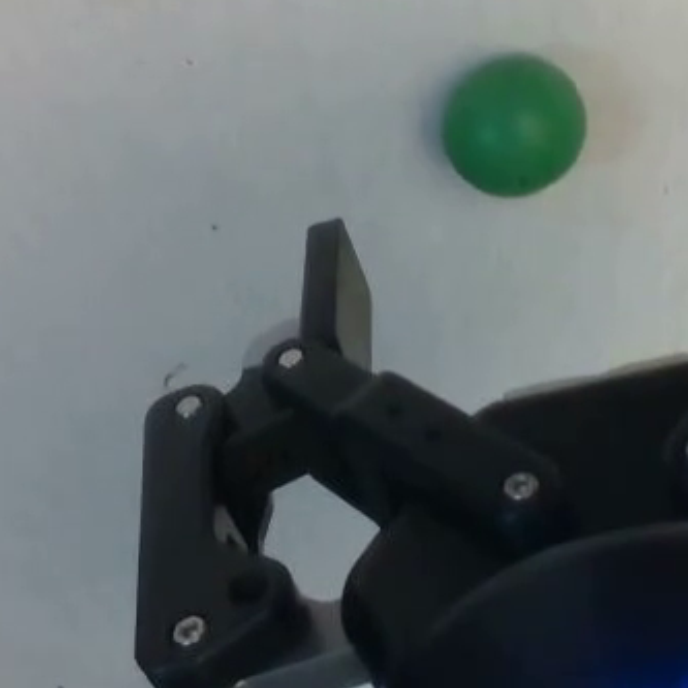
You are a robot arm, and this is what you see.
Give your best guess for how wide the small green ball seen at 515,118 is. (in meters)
It measures about 0.043 m.
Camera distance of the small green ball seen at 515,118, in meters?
About 0.370 m from the camera.
